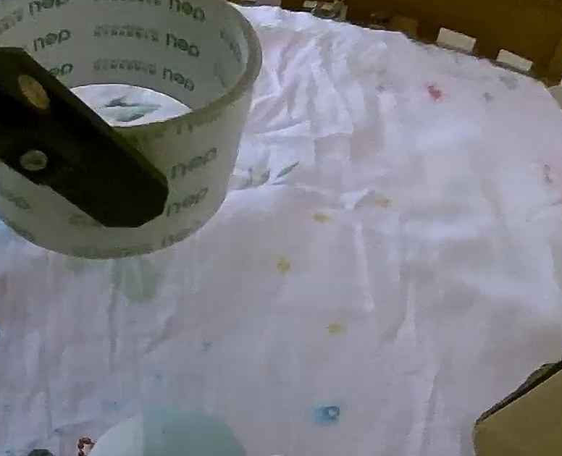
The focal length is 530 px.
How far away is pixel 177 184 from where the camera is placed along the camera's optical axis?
127 millimetres

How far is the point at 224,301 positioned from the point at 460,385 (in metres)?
0.108

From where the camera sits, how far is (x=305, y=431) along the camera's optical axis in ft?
0.603

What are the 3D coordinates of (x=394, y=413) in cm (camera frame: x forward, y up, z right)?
(19.9, -7.0, 4.6)

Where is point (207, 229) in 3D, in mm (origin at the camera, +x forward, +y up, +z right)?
(226, -1, -31)

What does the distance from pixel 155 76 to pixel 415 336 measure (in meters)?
0.147

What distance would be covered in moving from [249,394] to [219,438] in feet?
0.218

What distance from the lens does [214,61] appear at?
158 mm

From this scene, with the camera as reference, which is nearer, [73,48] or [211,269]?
[73,48]

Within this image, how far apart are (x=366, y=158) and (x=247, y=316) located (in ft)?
0.411

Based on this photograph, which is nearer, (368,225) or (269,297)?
(269,297)

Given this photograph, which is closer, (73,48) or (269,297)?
(73,48)

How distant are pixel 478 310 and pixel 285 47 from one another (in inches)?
7.87

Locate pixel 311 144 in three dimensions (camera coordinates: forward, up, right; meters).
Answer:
(0.282, 0.044, 0.017)

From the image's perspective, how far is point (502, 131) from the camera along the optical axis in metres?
0.364

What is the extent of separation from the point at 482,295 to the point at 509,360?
1.37 inches

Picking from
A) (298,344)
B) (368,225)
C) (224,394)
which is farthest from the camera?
(368,225)

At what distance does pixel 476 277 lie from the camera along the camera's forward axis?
0.260m

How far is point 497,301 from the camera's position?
0.254 m

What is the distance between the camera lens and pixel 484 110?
37.5cm

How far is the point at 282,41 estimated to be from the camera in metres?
0.344

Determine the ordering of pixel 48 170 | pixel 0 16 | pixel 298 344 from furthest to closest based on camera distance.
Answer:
pixel 298 344, pixel 0 16, pixel 48 170

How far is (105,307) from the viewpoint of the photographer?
0.620 ft
